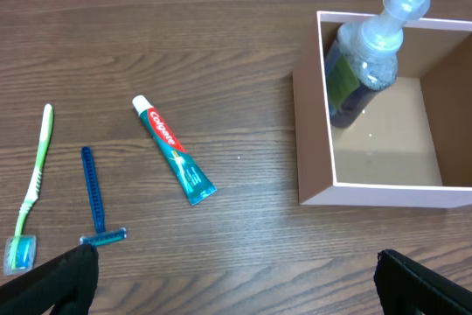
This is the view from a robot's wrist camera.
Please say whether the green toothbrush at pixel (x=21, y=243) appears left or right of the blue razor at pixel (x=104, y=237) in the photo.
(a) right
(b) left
b
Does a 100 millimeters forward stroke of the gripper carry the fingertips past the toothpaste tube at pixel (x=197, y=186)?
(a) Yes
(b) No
b
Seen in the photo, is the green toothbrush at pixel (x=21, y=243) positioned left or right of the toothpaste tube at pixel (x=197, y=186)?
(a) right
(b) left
b
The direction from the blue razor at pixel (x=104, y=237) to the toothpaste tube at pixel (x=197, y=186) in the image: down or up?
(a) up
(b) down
a
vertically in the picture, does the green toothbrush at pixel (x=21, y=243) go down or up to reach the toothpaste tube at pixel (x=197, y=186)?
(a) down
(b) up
b
